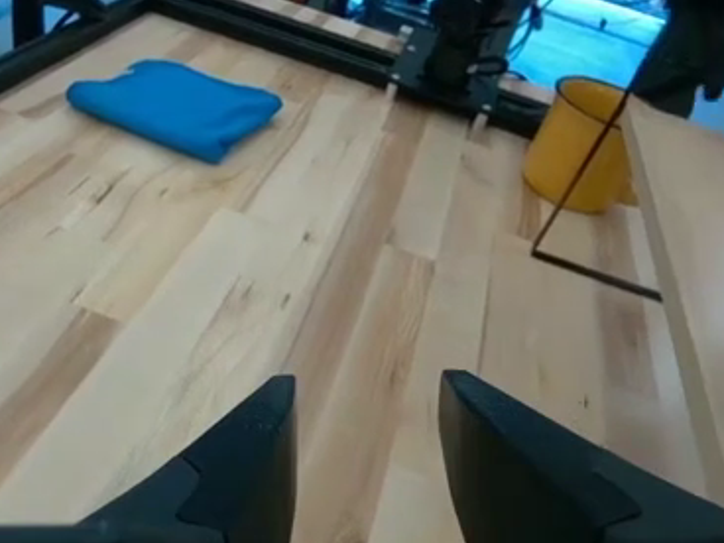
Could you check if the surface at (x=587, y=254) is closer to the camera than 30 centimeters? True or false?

false

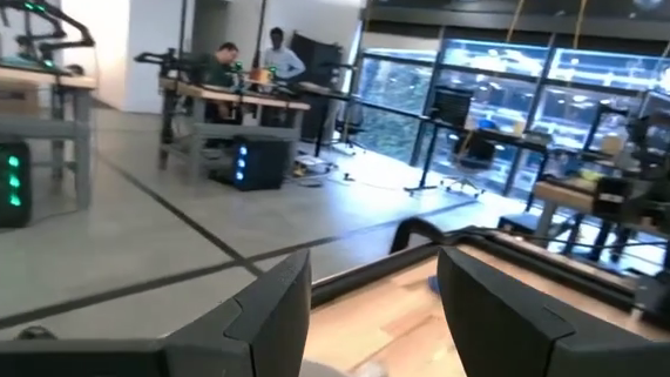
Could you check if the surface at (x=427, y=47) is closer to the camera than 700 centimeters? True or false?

true

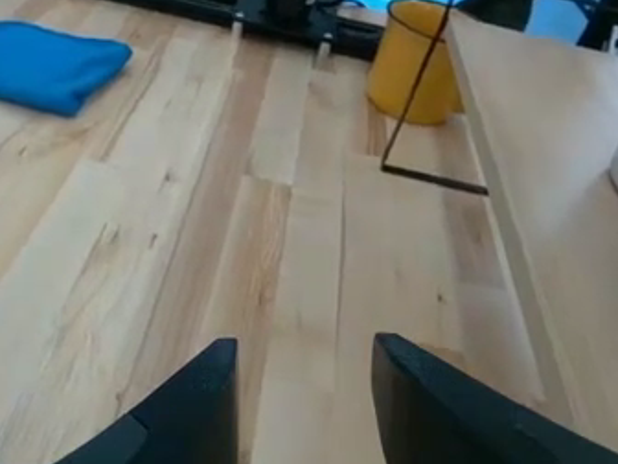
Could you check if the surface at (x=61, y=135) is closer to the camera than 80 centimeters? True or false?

true

